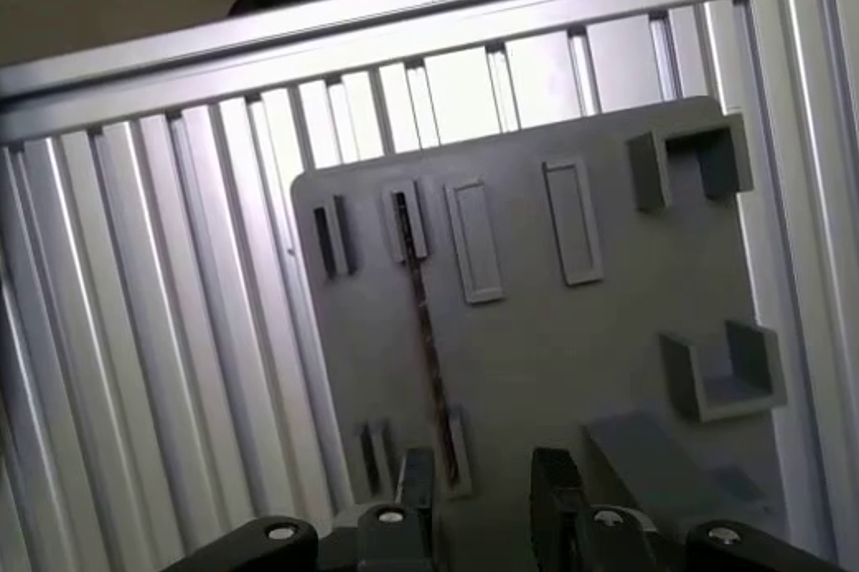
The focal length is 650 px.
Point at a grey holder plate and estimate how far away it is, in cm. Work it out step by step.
Location: (581, 243)
Endpoints: (332, 388), (752, 311)
Size in pixels = √((752 - 332)² + (388 - 311)²) = 427 px
True size ≈ 20.5 cm
Distance = focal length × true size / size in pixels = 650 × 20.5 / 427 = 31.2 cm
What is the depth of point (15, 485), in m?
0.329
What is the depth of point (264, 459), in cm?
32.6
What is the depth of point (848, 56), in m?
0.307
